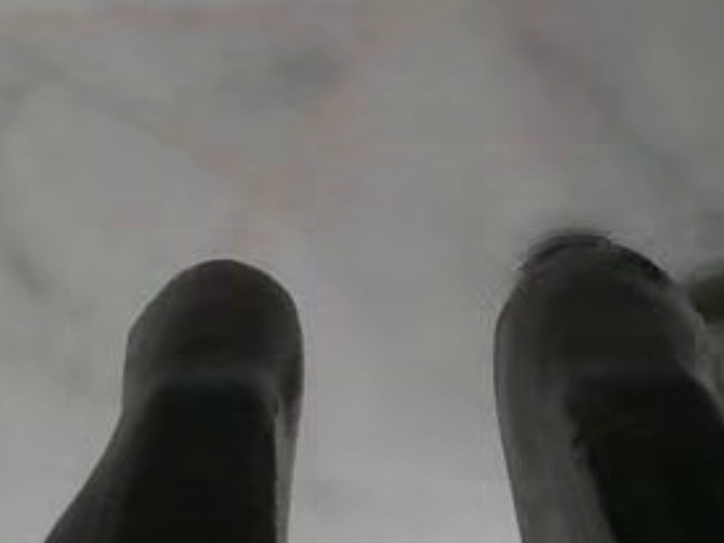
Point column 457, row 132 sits 23 inches from the camera.
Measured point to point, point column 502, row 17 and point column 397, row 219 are 5 inches apart.
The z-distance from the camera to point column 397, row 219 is 23 inches.
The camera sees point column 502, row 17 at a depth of 22 inches.
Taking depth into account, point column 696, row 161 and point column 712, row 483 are 21 inches apart.
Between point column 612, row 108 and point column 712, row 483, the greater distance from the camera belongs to point column 612, row 108.
